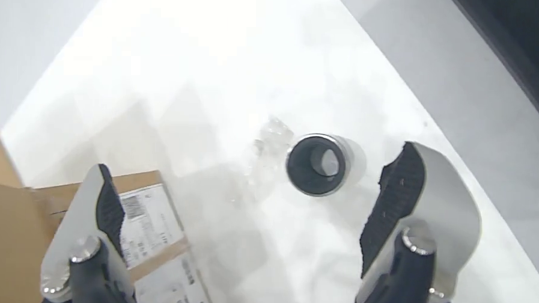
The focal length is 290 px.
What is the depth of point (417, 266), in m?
0.066
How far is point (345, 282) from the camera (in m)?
0.293
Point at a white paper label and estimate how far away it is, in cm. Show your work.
Location: (152, 226)
Endpoints: (139, 189), (155, 254)
Apparent size = sqrt((155 - 139)^2 + (254 - 189)^2) = 67 px
True size: about 7.5 cm
Distance = focal length * true size / apparent size = 290 * 7.5 / 67 = 32.5 cm
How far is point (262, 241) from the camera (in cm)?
33.1
